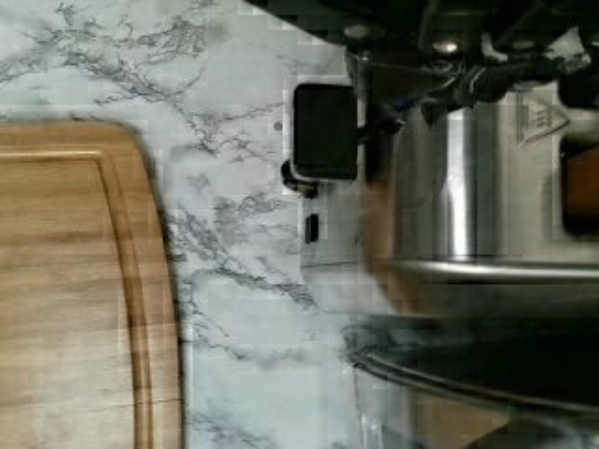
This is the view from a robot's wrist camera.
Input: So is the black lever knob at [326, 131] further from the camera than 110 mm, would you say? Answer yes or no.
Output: Yes.
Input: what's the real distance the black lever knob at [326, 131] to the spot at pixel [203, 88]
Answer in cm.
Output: About 17.4 cm.
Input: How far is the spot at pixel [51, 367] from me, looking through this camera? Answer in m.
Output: About 0.329 m.
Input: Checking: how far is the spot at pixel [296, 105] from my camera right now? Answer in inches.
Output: About 8.9 in.
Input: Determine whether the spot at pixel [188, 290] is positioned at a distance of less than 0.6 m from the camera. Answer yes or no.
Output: Yes.
